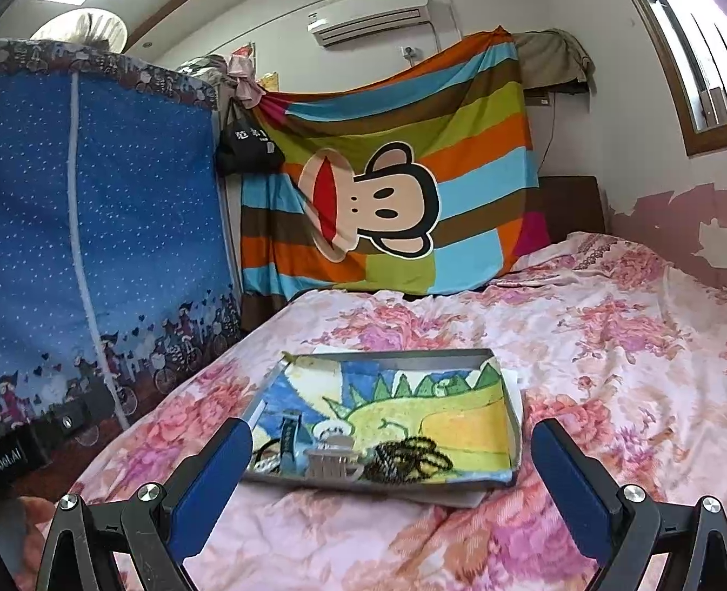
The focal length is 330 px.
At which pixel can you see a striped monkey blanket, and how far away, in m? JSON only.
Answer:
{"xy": [386, 205], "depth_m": 1.610}

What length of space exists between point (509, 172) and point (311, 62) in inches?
63.30

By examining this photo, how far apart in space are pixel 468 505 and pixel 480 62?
2043mm

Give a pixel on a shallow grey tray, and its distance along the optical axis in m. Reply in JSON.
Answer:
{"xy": [386, 354], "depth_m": 0.530}

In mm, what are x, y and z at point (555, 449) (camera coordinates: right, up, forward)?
(56, -44, 78)

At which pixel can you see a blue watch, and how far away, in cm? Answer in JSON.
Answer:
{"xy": [290, 437], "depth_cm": 34.2}

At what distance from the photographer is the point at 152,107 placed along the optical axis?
960 millimetres

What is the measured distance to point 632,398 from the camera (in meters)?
0.32

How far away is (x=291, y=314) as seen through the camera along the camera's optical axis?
0.85 meters

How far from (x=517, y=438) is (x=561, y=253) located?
1.25 m

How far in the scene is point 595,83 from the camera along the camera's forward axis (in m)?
1.25

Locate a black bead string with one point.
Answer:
(413, 456)

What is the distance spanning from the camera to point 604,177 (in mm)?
1482

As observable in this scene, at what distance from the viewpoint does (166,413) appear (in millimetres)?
474

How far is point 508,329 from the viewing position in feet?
2.32

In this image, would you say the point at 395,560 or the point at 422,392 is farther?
the point at 422,392

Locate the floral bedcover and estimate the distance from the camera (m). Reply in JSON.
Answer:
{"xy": [629, 351], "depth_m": 0.482}

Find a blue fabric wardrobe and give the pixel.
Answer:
(89,243)

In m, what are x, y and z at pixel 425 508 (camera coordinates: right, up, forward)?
(0.061, -0.218, 0.288)

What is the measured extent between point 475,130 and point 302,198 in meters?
0.95

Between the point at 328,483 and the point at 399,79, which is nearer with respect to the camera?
the point at 328,483

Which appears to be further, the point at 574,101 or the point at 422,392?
the point at 574,101

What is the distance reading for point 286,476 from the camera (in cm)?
31.7
